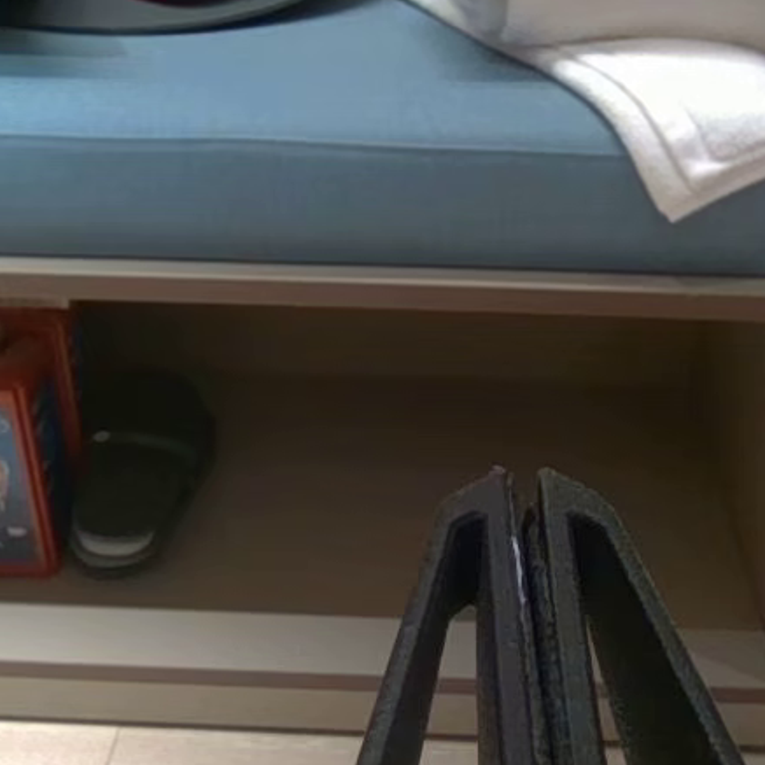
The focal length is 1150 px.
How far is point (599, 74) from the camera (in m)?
0.739
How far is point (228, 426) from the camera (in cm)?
123.7
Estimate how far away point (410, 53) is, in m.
0.809
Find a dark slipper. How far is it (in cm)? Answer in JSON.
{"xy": [149, 424], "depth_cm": 110.1}
